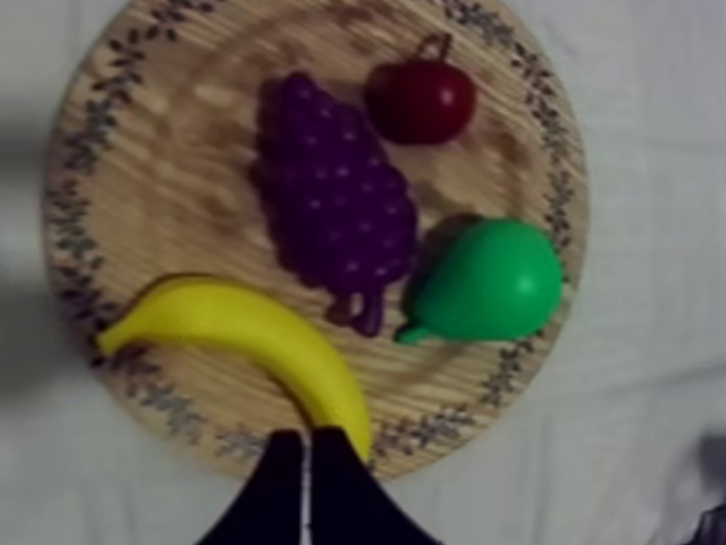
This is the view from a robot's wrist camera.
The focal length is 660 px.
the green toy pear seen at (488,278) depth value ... 34.2 cm
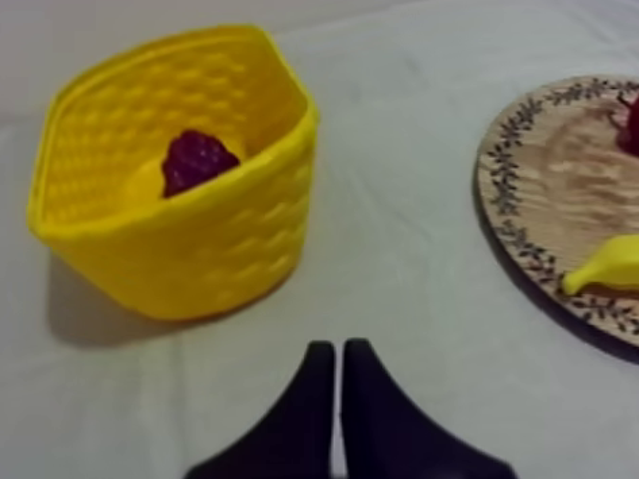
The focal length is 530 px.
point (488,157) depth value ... 40.3 cm
